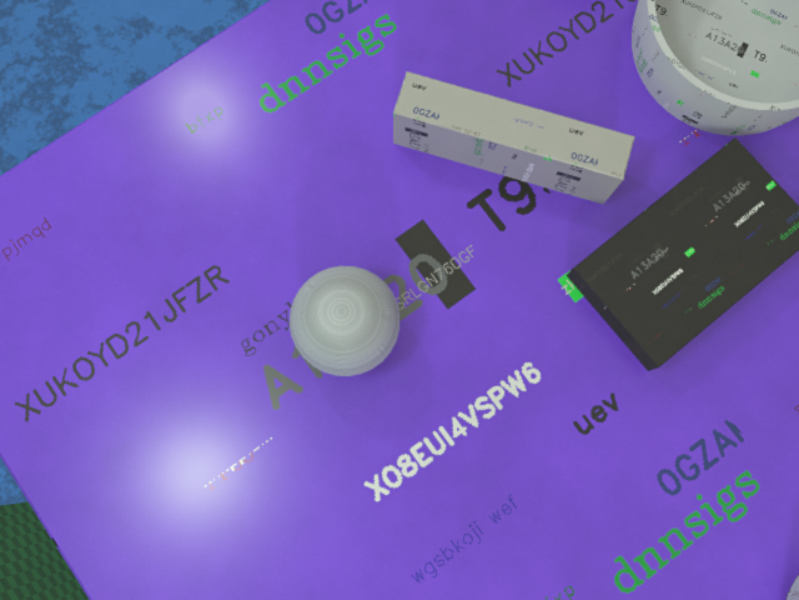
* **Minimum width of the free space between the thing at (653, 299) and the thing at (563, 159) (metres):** 0.018 m
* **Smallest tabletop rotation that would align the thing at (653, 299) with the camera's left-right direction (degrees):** 39 degrees
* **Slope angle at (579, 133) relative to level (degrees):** 0 degrees
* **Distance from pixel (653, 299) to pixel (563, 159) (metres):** 0.088 m
